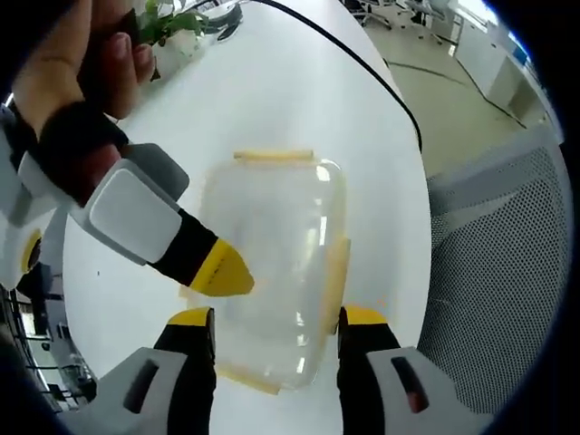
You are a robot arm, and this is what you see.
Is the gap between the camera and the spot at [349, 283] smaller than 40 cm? Yep
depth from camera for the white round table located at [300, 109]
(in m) About 0.229 m
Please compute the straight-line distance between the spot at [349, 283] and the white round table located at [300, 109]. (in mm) About 222 mm
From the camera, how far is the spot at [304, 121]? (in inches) About 8.8 in
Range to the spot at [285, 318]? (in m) About 0.179 m
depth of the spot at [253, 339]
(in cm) About 18.1 cm
